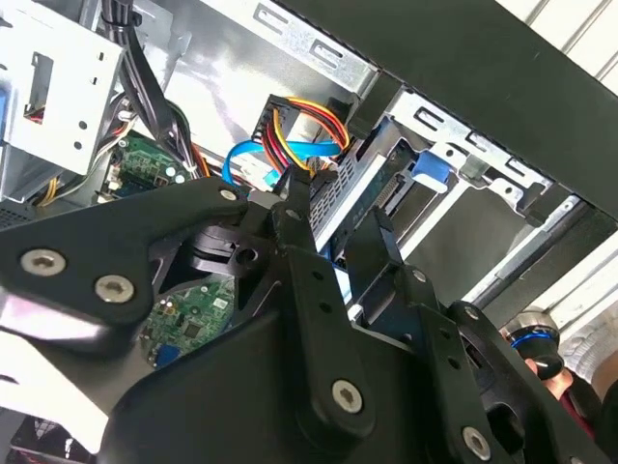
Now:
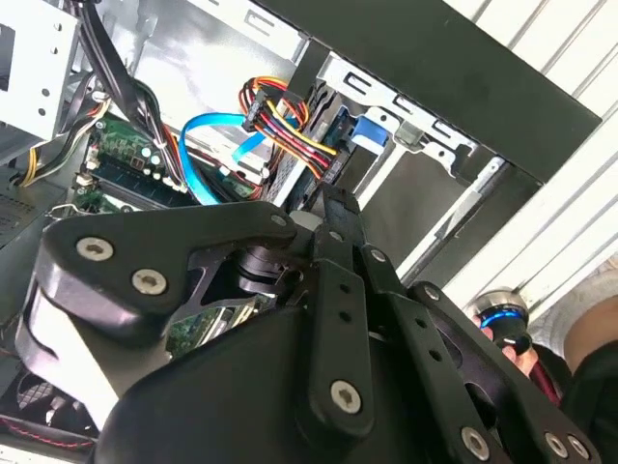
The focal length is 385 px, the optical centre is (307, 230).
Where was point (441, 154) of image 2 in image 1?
[508, 190]
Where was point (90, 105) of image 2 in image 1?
[115, 125]
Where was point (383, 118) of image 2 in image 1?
[449, 153]
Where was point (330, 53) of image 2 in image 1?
[402, 87]
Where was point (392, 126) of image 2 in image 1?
[458, 161]
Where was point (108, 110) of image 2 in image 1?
[132, 129]
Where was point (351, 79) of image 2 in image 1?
[421, 114]
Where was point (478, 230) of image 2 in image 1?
[545, 272]
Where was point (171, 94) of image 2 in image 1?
[197, 110]
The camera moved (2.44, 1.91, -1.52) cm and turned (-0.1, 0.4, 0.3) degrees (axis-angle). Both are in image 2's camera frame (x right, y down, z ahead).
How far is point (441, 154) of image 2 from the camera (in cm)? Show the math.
In image 1: (508, 190)
Lens distortion: small
Without the rotation = (508, 190) rotated by (0.1, -0.4, -0.3) degrees = (504, 188)
Shift in x = 504 − 441 = 63 px
Pixels from centre = 504 − 307 = 197 px
Depth = (focal length × move right − pixels from centre × move ahead) / shift = (385 × 2.44 − 197 × (-1.52)) / 63 = (939.4 − (-299.44)) / 63 = 1238.84 / 63 = 19.7 cm
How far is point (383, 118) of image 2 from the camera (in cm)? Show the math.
In image 1: (449, 153)
Lens distortion: small
Without the rotation = (449, 153) rotated by (0.1, -0.4, -0.3) degrees = (446, 152)
Shift in x = 446 − 383 = 63 px
Pixels from centre = 446 − 307 = 139 px
Depth = (focal length × move right − pixels from centre × move ahead) / shift = (385 × 2.44 − 139 × (-1.52)) / 63 = (939.4 − (-211.28)) / 63 = 1150.68 / 63 = 18.3 cm
